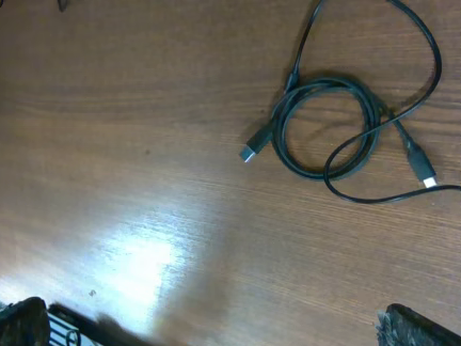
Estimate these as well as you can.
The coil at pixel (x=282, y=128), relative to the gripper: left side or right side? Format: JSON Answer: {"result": "right"}
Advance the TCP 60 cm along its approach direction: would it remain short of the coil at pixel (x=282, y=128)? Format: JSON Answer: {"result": false}
